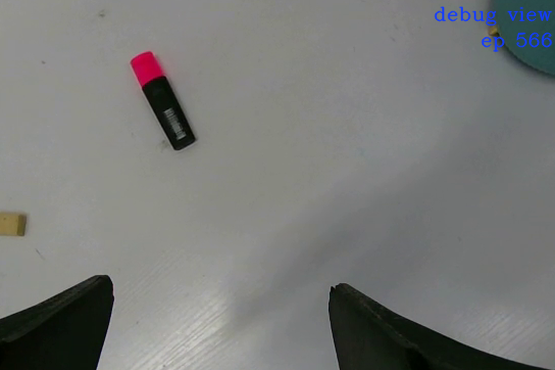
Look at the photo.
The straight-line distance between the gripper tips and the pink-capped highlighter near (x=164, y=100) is 11.8 in.
